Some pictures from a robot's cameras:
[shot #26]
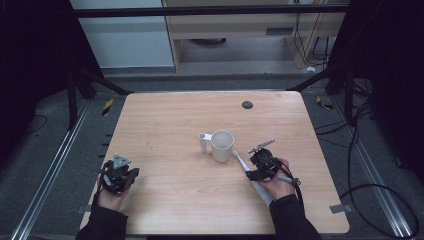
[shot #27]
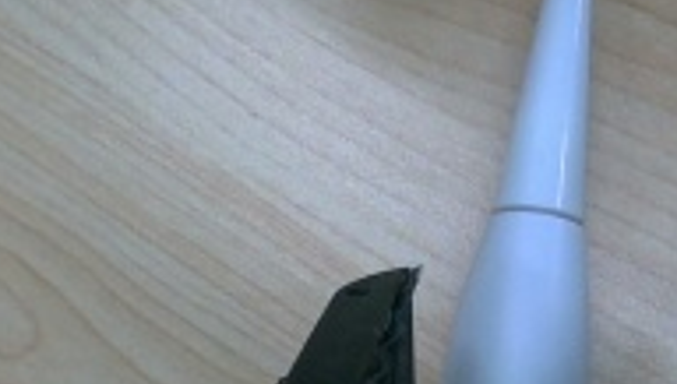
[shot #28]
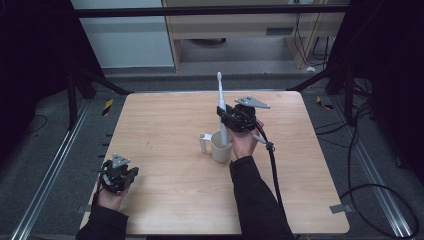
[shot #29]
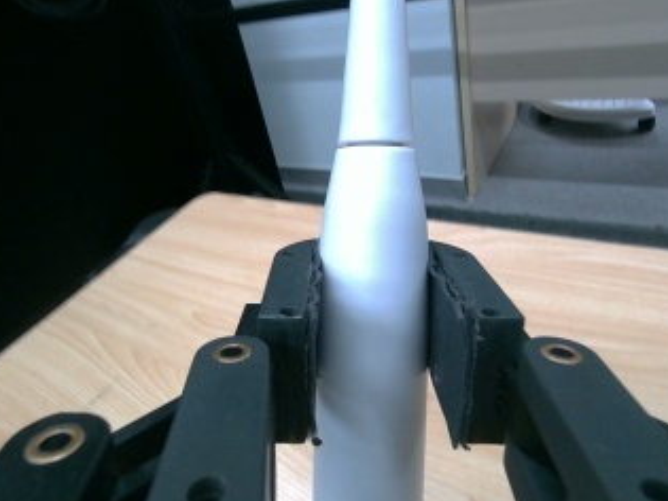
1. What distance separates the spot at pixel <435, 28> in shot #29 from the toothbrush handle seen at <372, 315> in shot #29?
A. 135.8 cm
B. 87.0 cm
A
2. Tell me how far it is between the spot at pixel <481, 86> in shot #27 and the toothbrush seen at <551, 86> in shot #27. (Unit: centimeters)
1.6 cm
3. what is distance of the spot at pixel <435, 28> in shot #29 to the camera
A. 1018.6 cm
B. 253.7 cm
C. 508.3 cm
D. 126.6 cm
D
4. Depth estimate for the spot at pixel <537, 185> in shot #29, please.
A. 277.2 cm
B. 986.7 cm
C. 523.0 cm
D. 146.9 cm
D
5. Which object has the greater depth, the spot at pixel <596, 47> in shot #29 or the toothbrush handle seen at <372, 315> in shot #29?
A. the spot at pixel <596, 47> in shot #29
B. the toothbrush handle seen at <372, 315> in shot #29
A
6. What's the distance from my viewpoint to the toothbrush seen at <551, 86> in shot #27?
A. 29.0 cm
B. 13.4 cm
B
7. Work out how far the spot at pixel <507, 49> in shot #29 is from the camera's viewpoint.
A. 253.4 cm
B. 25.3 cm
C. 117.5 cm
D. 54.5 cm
C
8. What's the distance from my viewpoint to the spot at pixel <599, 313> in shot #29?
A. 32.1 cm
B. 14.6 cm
A
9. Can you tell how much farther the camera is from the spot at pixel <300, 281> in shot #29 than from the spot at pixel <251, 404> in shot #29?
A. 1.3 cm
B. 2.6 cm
B
